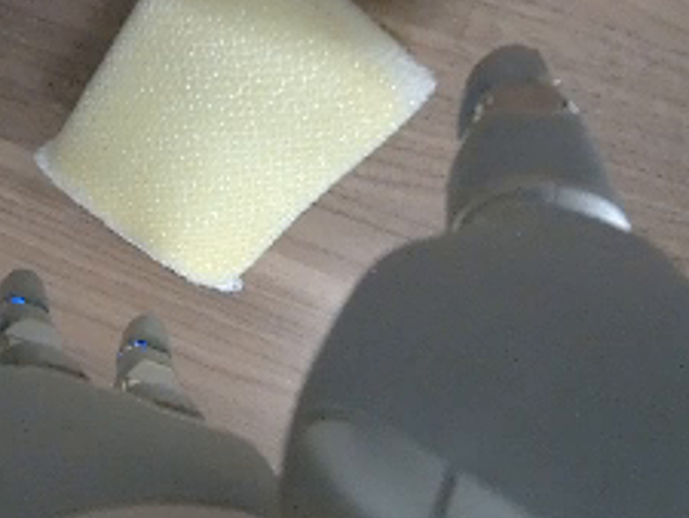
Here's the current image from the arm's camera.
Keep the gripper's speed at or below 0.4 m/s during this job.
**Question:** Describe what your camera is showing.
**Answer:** I see grey robotic fingers in the foreground and a light yellow, textured pad with pale edges lying on a wood-grain surface.

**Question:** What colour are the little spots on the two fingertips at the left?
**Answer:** They are blue.

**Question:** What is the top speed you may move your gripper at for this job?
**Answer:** The top speed is 0.4 m/s.

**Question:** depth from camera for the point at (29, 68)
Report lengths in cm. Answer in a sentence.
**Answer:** Looking through the camera, the point at (29, 68) is about 20.0 centimetres away.

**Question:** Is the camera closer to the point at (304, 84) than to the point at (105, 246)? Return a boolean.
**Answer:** true

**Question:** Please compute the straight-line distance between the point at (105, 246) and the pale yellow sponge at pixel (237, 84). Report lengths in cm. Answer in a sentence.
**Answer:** Going straight from the point at (105, 246) to the pale yellow sponge at pixel (237, 84) covers 10.1 centimetres.

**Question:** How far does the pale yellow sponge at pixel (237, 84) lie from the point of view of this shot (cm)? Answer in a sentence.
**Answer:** As far as I can tell, the pale yellow sponge at pixel (237, 84) is 17.3 centimetres from the camera.

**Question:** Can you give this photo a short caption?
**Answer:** A pale yellow sponge rests on a wood-grain surface near grey robot fingers.

